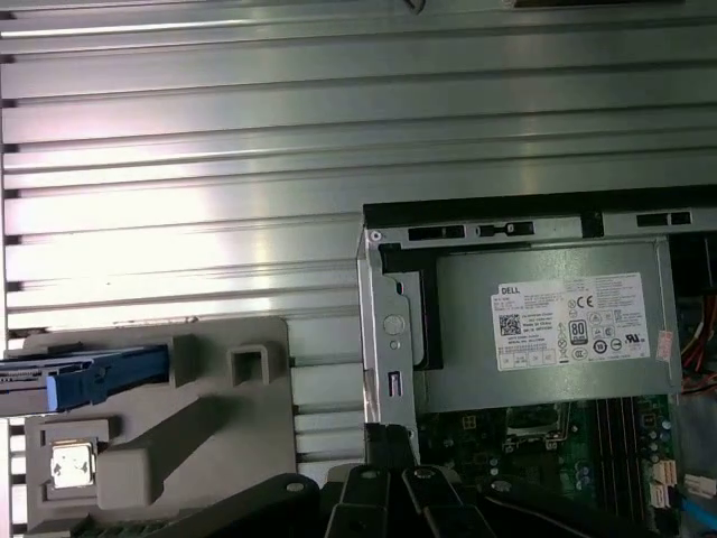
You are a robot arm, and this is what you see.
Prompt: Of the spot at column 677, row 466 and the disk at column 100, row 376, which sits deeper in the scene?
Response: The spot at column 677, row 466 lies farther out.

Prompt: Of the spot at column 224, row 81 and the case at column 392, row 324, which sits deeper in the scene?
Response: The spot at column 224, row 81 lies farther out.

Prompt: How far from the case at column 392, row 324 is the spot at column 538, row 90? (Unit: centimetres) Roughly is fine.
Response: Around 30 centimetres, point to point.

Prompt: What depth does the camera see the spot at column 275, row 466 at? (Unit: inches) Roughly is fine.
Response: Roughly 14 inches.

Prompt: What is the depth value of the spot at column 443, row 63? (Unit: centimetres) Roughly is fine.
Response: Looks like 39 centimetres.

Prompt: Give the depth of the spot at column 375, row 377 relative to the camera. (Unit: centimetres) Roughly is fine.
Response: Somewhere near 20 centimetres.

